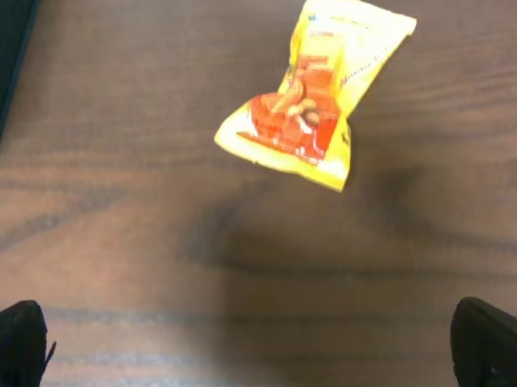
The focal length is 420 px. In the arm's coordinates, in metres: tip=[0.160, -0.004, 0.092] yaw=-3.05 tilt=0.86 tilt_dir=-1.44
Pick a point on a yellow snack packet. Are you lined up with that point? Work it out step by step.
Yellow snack packet: at (285, 132)
Spot straight below the gripper: (253, 351)
Offset right in the picture ~ 0.017 m
Offset up in the picture ~ 0.096 m
Picture right, in the arm's axes = (cos(yaw), sin(yaw)) = (cos(-3.05), sin(-3.05)) = (-0.996, -0.091)
Picture up, in the arm's axes = (-sin(yaw), cos(yaw)) = (0.091, -0.996)
Move = offset right * picture right + offset up * picture up = 0.017 * (-0.996, -0.091) + 0.096 * (0.091, -0.996) = (-0.008, -0.097) m
Target = tip + move = (0.160, -0.004) + (-0.008, -0.097) = (0.152, -0.101) m
Distance to move = sqrt((-0.008)**2 + (-0.097)**2) = 0.097 m
Lined up (within 0.02 m)? 0.097 >= 0.02, so no
